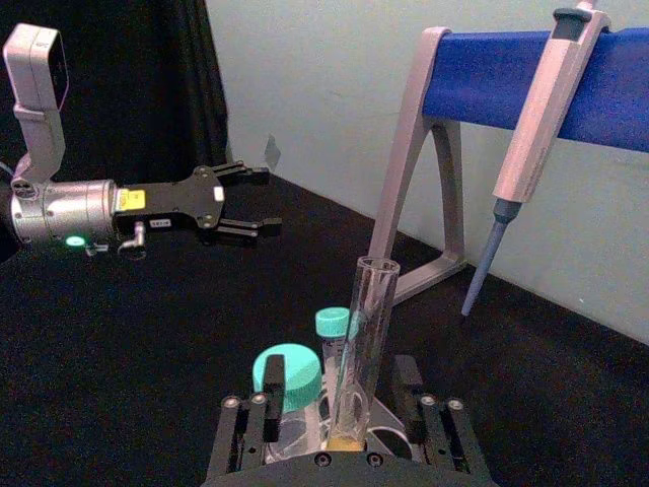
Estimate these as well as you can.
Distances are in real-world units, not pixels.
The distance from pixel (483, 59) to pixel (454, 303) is 9.8in.
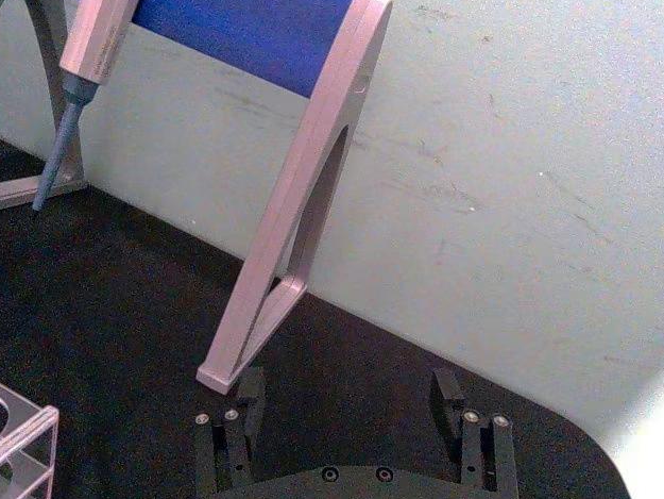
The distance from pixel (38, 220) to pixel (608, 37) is 20.2in.
